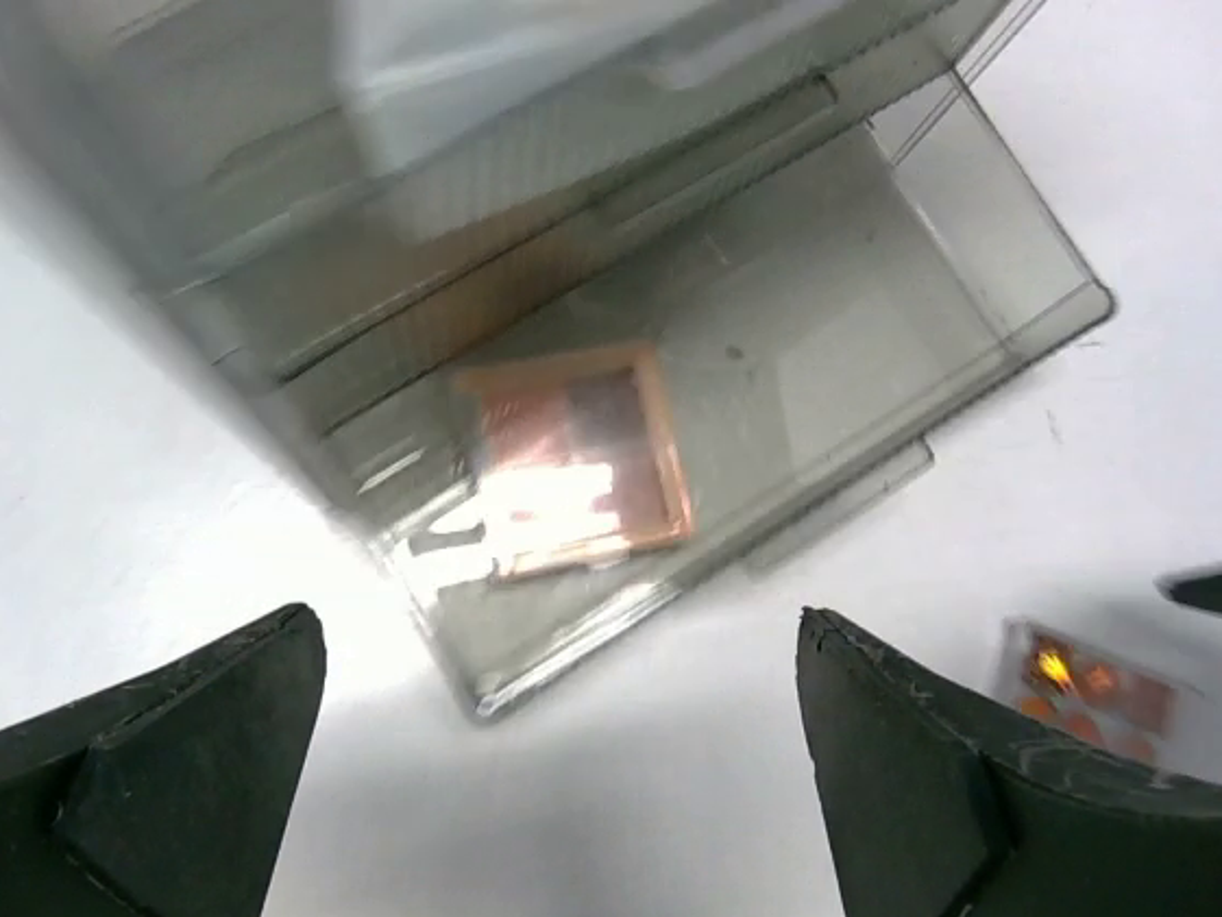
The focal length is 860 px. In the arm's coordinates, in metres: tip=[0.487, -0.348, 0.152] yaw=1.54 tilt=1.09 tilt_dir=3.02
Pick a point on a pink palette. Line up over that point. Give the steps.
Pink palette: pixel (571, 458)
Going straight down, the gripper lands at: (502, 664)
Offset right in the image ~ 0.022 m
Offset up in the image ~ 0.069 m
Image right, in the arm's axes = (cos(yaw), sin(yaw)) = (cos(1.54), sin(1.54)) = (0.031, 1.000)
Image up, in the arm's axes = (-sin(yaw), cos(yaw)) = (-1.000, 0.031)
Move = offset right * image right + offset up * image up = 0.022 * (0.031, 1.000) + 0.069 * (-1.000, 0.031) = (-0.068, 0.024) m
Goal = tip + move = (0.487, -0.348) + (-0.068, 0.024) = (0.419, -0.324) m
Length of the move = sqrt((-0.068)**2 + 0.024**2) = 0.072 m
Already lined up (within 0.02 m)? 0.072 >= 0.02, so no
